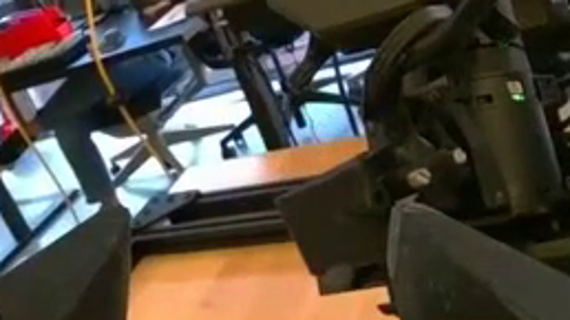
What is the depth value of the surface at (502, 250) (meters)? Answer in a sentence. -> Measured from the camera, the surface at (502, 250) is 0.092 meters away.
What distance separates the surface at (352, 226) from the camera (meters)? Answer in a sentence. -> The surface at (352, 226) has a depth from the camera of 0.272 meters.
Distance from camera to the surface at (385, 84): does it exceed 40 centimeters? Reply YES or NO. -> NO.
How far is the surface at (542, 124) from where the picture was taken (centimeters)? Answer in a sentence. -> In camera coordinates, the surface at (542, 124) has a depth of 25.2 centimeters.
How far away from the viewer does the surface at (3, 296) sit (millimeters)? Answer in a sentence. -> The camera is separated from the surface at (3, 296) by 73 millimeters.
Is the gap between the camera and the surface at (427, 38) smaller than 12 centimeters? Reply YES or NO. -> NO.
